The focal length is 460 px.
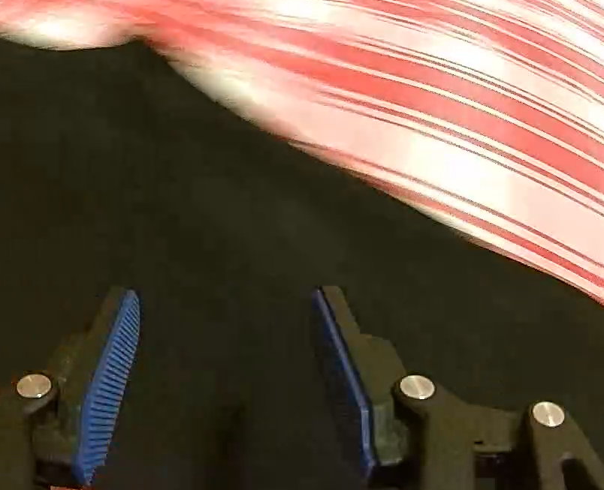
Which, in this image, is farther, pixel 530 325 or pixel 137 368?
pixel 530 325

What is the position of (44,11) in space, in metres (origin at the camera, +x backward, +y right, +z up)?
(-0.344, -0.238, 0.217)

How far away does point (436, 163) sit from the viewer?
0.27 meters

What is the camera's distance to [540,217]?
0.842 feet

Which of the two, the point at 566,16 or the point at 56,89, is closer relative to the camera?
the point at 56,89

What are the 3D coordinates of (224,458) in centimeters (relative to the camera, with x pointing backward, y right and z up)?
(-15.9, -2.6, -8.1)

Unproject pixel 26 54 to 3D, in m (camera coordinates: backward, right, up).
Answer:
(-0.271, -0.198, 0.136)

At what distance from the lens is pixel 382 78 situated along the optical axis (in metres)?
0.33

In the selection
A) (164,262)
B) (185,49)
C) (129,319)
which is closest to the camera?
(129,319)

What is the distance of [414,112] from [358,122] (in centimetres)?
4.6

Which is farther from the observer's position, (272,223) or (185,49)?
(185,49)

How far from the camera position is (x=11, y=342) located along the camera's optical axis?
165 millimetres

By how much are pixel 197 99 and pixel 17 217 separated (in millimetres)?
129

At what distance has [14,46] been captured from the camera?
0.899 feet

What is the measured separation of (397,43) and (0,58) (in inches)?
12.97

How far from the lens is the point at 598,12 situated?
581 mm

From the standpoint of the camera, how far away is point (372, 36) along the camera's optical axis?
0.38 metres

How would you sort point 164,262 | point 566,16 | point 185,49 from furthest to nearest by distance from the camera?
1. point 566,16
2. point 185,49
3. point 164,262

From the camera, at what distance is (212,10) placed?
1.236 ft

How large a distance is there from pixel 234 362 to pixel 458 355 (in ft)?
0.32

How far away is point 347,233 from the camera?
22.3 cm

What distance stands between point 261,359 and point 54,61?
0.25m

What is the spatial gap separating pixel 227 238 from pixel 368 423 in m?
0.15
